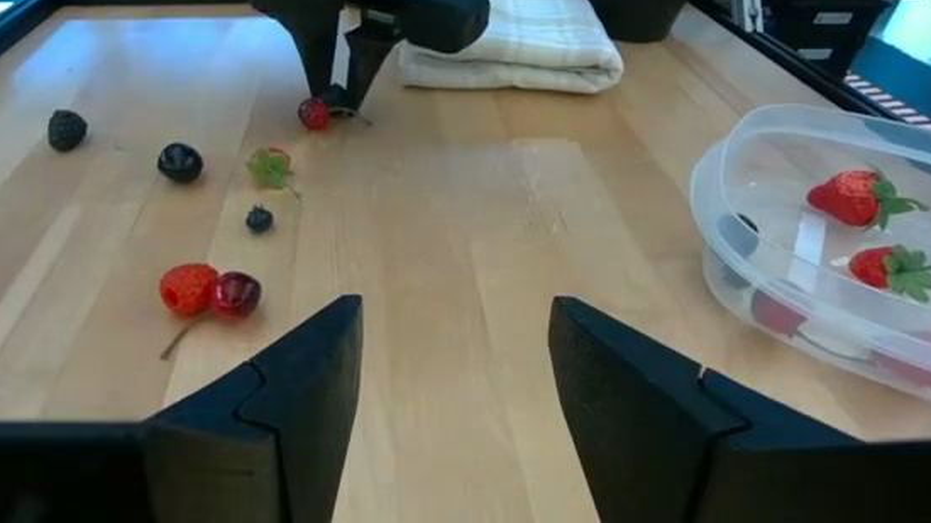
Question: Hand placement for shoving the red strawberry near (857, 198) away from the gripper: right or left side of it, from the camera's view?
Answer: left

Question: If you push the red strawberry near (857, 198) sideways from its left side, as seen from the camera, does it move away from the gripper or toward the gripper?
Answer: away from the gripper

